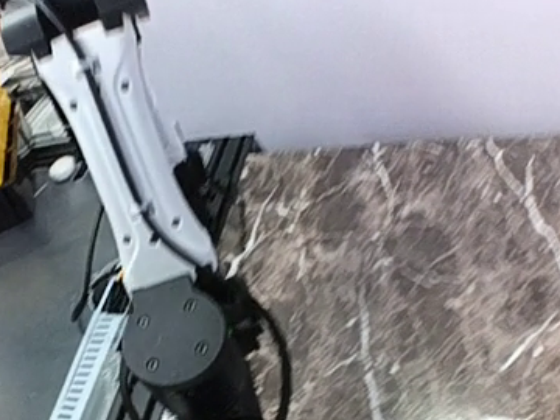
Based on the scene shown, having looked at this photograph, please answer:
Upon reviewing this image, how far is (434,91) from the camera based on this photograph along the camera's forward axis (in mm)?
729

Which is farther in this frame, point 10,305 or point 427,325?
point 10,305

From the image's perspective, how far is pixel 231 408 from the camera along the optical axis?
291 millimetres

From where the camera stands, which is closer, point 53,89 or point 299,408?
point 53,89

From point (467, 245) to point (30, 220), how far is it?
0.641 metres

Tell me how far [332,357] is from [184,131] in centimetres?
47.5

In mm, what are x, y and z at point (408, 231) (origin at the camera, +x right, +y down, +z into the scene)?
(148, 23, 606)

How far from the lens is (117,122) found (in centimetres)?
31.2

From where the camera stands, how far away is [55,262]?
69.1cm

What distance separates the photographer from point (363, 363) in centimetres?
48.4

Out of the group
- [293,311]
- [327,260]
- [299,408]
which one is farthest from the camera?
[327,260]

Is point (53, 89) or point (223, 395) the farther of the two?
point (53, 89)

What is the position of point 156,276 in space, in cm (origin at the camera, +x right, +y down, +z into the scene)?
(-7.9, 4.2, 33.5)

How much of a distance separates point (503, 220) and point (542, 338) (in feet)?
0.545

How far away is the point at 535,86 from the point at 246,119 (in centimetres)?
43.4

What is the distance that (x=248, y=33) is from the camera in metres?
0.711

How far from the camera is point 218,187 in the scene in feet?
2.424

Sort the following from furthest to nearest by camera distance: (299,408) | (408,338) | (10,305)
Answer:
(10,305) → (408,338) → (299,408)

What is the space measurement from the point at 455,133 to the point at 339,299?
362 mm

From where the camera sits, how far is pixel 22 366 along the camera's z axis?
21.80 inches

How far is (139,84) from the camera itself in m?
0.316

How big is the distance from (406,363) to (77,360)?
0.353m

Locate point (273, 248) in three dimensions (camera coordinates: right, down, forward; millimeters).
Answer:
(-8, 45, 628)
